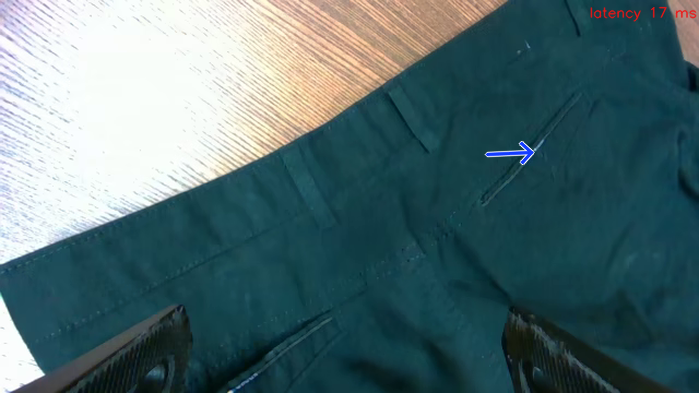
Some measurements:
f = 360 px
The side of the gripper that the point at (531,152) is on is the right.
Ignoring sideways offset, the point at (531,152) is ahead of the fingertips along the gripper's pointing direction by 17.5 centimetres.
